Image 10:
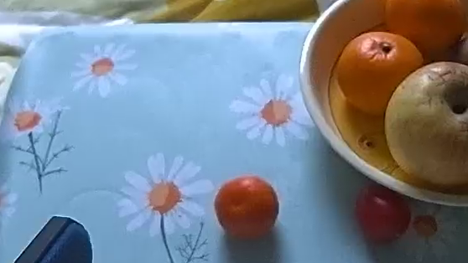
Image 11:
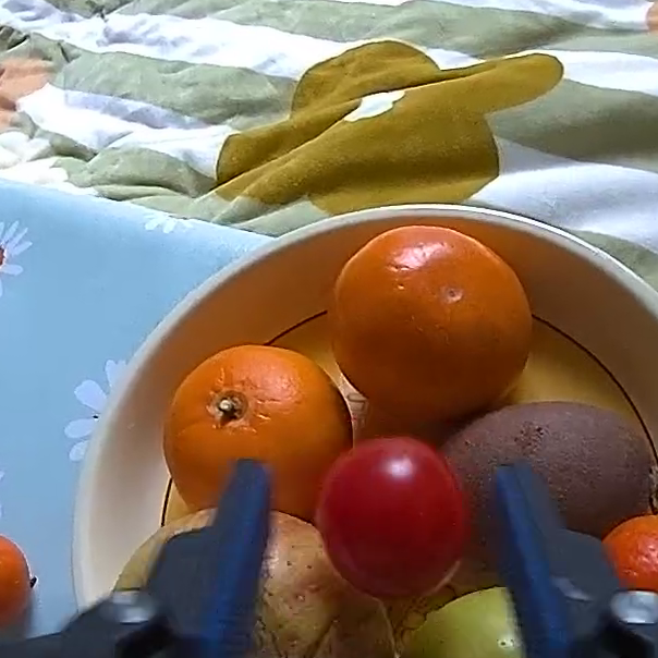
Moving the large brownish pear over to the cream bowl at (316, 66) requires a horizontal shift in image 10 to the left.
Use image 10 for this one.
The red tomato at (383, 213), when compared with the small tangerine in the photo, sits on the right.
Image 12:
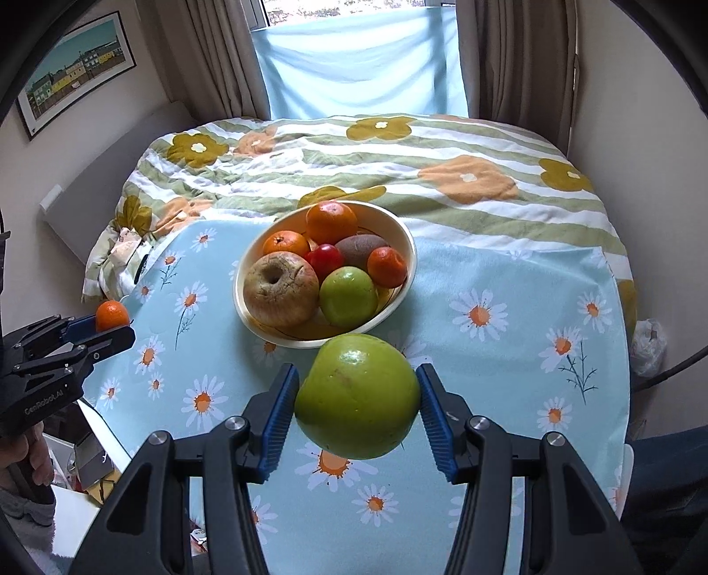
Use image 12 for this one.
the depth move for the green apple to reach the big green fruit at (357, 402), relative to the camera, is closer
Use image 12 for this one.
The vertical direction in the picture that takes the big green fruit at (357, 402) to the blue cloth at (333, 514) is down.
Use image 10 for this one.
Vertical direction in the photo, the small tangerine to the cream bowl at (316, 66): up.
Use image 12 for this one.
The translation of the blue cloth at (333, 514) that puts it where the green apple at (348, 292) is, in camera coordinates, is 12 mm right, 182 mm up and 55 mm forward.
